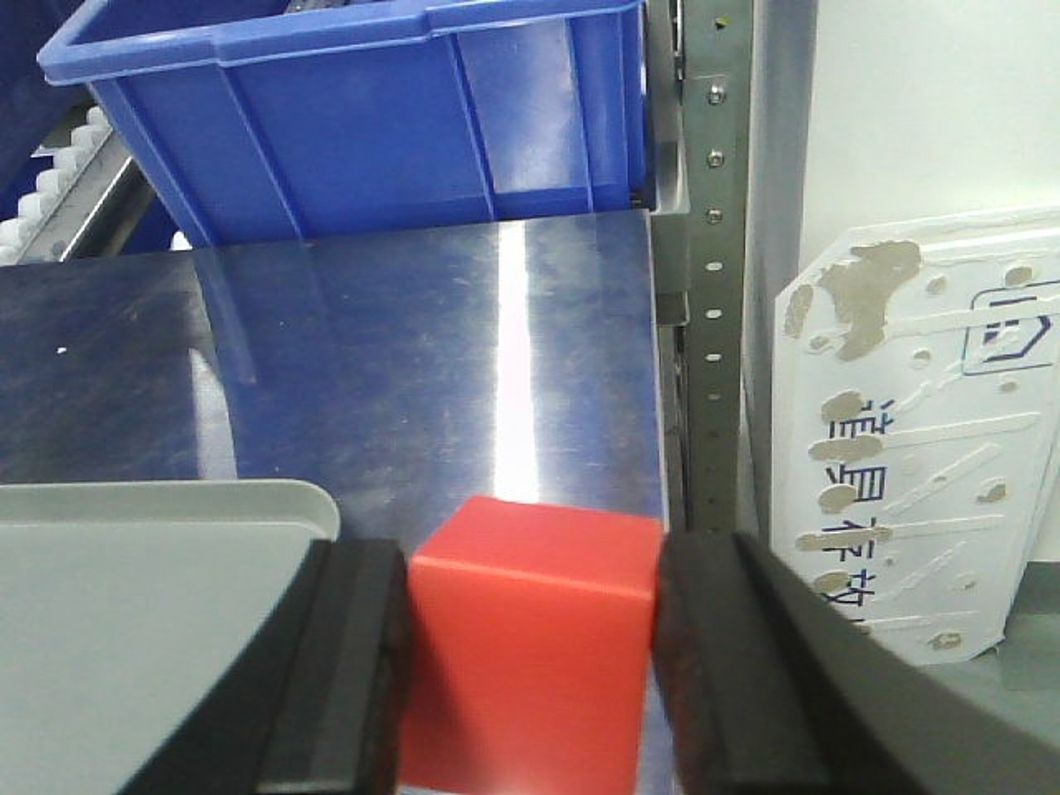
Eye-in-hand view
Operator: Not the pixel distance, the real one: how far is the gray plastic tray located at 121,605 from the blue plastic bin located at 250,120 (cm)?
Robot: 29.7 cm
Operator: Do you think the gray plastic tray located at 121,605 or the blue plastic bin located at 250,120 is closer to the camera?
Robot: The gray plastic tray
